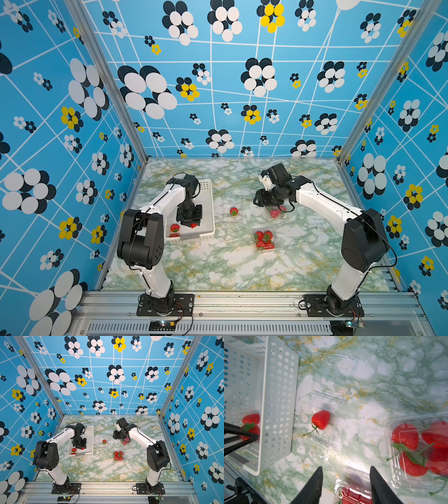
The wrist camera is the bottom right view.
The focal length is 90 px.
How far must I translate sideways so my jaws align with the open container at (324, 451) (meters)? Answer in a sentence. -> The off-center distance of the open container at (324, 451) from the gripper centerline is 0.050 m to the left.
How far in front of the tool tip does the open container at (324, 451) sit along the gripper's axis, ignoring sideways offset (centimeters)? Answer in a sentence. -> Ignoring sideways offset, the open container at (324, 451) is ahead of the fingertips along the gripper's axis by 11.8 cm.
